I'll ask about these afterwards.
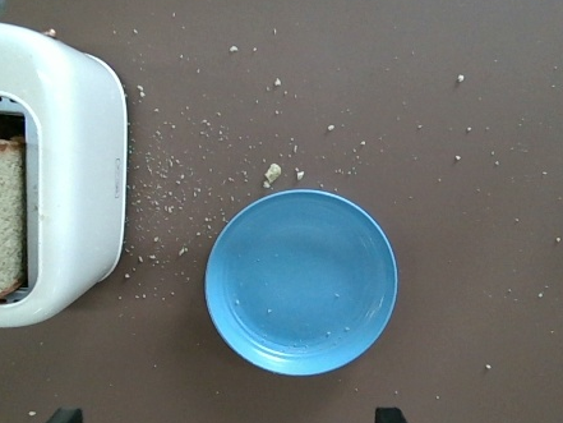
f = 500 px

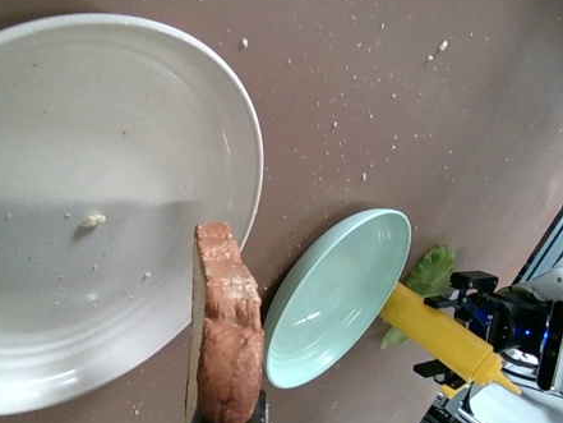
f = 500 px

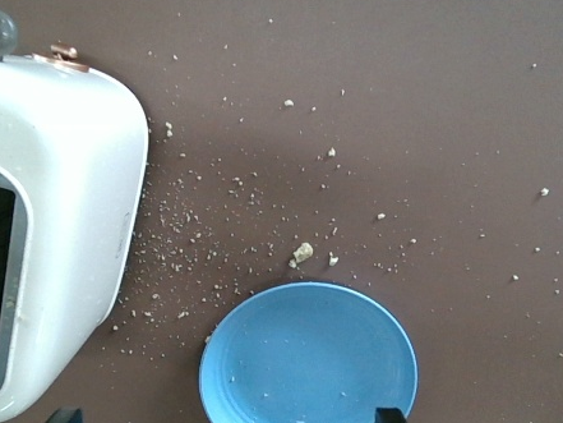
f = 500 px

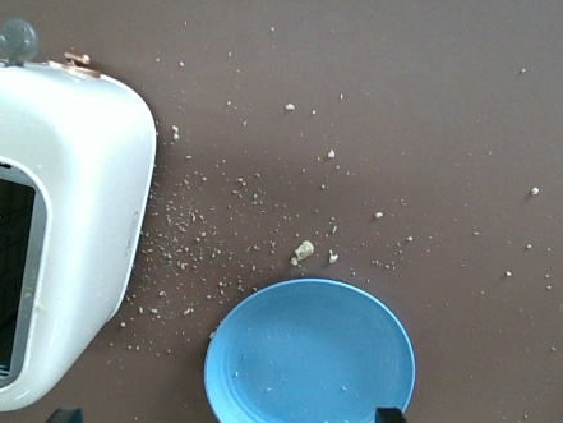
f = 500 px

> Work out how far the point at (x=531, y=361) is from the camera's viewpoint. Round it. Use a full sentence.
The point at (x=531, y=361) lies at roughly 0.49 meters from the camera.
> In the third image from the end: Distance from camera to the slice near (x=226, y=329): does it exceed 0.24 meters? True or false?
False.
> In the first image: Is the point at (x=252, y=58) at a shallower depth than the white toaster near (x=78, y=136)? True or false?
False.
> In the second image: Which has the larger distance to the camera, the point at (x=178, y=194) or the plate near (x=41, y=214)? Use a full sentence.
Depth comparison of the point at (x=178, y=194) and the plate near (x=41, y=214): the farther is the point at (x=178, y=194).
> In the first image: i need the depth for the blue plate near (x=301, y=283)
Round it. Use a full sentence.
The distance from the camera to the blue plate near (x=301, y=283) is 0.52 meters.
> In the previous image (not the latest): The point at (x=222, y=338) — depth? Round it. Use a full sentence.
The point at (x=222, y=338) is at a depth of 0.44 meters.
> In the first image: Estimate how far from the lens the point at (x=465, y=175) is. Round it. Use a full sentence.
As far as I can tell, the point at (x=465, y=175) is 0.52 meters from the camera.
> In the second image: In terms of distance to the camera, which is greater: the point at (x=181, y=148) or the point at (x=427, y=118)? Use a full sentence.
Of the point at (x=181, y=148) and the point at (x=427, y=118), the more remote from the camera is the point at (x=427, y=118).
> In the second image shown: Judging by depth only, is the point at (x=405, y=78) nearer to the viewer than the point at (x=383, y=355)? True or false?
True.
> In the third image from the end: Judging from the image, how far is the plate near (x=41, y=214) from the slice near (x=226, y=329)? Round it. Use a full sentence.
The plate near (x=41, y=214) and the slice near (x=226, y=329) are 0.12 meters apart.
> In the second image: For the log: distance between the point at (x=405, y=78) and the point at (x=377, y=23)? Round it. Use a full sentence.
The distance from the point at (x=405, y=78) to the point at (x=377, y=23) is 0.07 meters.
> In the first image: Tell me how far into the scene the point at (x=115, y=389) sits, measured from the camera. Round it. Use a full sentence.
The distance from the camera to the point at (x=115, y=389) is 0.53 meters.
